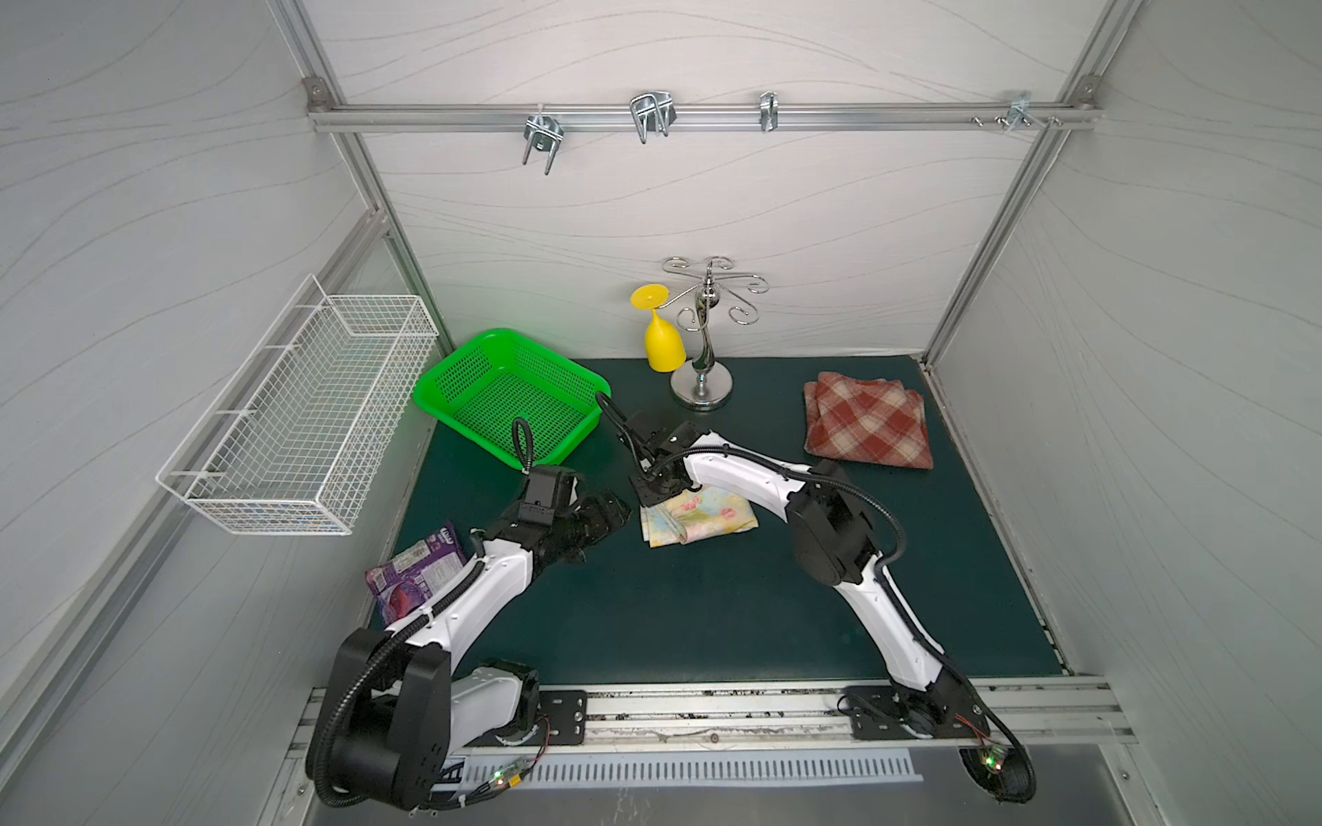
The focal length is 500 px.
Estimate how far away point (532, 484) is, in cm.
68.8
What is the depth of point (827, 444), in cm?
104.4
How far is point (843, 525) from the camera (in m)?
0.615
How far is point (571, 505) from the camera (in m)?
0.748
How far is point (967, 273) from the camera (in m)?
1.097
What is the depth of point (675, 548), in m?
0.918
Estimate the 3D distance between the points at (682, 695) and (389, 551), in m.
0.617
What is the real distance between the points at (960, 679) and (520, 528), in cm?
61.4
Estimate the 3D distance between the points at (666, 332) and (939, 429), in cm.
64.4
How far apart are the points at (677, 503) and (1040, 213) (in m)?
0.860
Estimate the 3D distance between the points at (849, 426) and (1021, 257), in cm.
45.2
